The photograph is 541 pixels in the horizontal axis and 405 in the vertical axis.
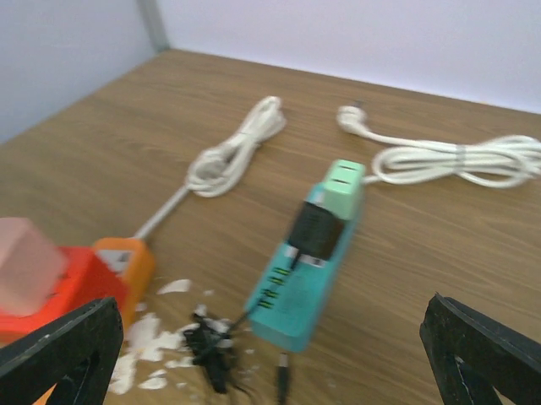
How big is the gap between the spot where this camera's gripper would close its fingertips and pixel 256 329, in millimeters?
172

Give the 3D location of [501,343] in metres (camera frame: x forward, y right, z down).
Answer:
(0.064, 0.045, 0.028)

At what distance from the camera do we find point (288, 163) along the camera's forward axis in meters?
0.412

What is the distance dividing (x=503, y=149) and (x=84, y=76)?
0.681m

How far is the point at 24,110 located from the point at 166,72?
0.810 feet

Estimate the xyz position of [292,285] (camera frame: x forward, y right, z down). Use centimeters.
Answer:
(26.1, 1.6, 6.4)

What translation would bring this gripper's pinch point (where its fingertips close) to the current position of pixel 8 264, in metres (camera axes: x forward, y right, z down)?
(0.077, -0.139, -0.001)

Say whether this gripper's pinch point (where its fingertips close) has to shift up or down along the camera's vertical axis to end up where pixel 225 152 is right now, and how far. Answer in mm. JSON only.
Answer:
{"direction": "up", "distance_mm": 94}

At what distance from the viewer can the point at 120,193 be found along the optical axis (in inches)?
15.76

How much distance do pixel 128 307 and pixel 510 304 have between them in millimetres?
314

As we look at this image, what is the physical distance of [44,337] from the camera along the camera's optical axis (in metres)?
0.068

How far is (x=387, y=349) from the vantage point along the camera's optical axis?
0.250m

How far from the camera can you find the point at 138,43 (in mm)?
695

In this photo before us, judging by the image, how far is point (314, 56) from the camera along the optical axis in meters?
0.573

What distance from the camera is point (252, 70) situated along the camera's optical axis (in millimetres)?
602

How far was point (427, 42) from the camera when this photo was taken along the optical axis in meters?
0.466

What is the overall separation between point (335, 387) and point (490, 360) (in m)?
0.195

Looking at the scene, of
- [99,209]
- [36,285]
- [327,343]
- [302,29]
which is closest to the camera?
[36,285]

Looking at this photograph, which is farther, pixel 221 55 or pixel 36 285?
pixel 221 55

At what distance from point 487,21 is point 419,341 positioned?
1.336ft

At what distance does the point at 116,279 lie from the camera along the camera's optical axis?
24.8 centimetres

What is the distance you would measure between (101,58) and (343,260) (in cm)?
61.6

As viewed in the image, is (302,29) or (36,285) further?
(302,29)

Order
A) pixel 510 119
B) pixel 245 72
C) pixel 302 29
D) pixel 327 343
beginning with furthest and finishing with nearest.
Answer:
pixel 245 72 > pixel 302 29 > pixel 510 119 > pixel 327 343

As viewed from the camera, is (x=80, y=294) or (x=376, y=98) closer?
(x=80, y=294)

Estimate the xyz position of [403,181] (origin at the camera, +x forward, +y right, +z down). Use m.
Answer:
(0.359, 0.143, -0.024)

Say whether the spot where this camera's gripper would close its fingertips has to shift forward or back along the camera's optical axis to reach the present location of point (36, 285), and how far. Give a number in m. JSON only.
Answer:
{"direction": "forward", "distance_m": 0.095}
